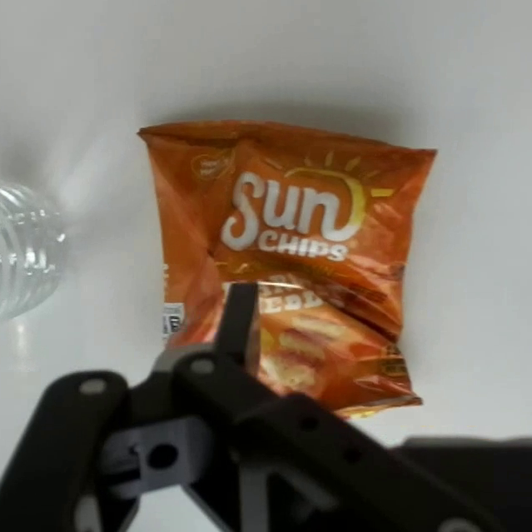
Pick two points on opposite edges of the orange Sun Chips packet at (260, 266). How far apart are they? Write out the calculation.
True span ≈ 11.0 cm
Opposite edges: (163, 261), (403, 275)
Span in the image = √((403 − 163)² + (275 − 261)²) = 240 px
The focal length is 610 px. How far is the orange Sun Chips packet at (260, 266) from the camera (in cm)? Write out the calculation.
Depth = focal length × true span / span in the image = 610 × 11.0 / 240 = 28.0 cm
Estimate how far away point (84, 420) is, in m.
0.10
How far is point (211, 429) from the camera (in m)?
0.10
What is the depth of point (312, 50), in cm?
28.6
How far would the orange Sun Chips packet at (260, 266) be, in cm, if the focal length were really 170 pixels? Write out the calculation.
Depth = focal length × true span / span in the image = 170 × 11.0 / 240 = 7.8 cm
